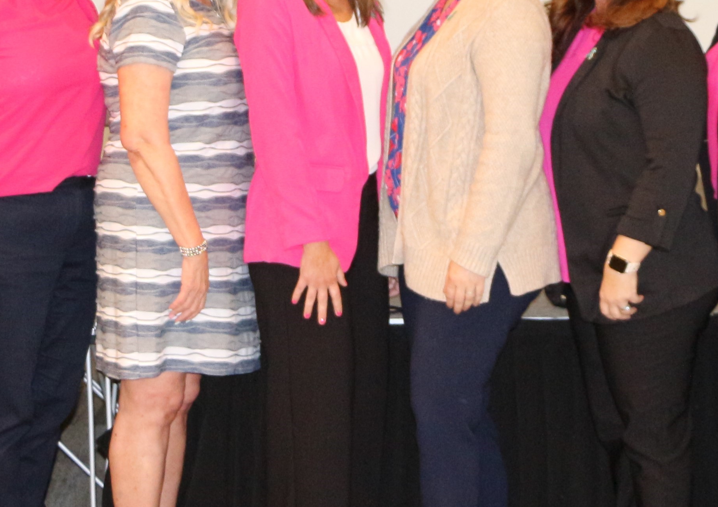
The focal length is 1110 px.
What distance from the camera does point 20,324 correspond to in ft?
7.50

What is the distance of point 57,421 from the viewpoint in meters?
2.44

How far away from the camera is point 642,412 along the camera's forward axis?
2.21 m

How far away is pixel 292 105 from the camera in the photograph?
6.78 feet

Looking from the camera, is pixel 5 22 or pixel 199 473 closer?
pixel 5 22

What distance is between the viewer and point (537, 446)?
253cm

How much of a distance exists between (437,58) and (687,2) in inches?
102

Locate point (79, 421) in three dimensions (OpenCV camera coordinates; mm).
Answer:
(-916, 547, 3705)

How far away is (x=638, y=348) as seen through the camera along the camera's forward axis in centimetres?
216

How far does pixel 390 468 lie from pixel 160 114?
3.17 feet

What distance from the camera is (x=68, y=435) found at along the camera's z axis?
11.8ft

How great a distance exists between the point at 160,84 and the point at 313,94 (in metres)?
0.29

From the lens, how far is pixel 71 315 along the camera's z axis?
7.88 feet

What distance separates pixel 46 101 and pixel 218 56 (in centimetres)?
36

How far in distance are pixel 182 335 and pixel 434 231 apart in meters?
0.56

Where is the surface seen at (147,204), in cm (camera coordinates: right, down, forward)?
(-41, -10, 218)

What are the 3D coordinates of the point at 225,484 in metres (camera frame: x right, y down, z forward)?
(-0.30, 0.53, 2.58)

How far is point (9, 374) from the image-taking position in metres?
2.31

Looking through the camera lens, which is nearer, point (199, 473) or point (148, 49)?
point (148, 49)

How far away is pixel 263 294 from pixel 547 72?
698 millimetres
